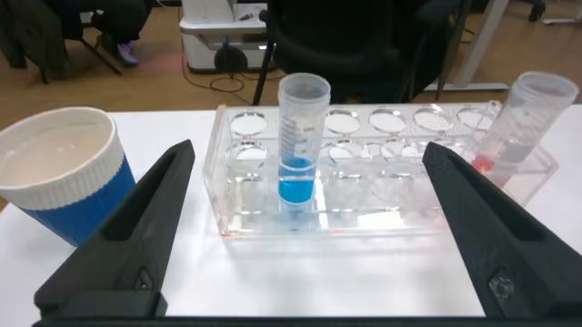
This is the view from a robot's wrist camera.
the tube span across: 27 millimeters
the tube camera depth: 180 millimeters
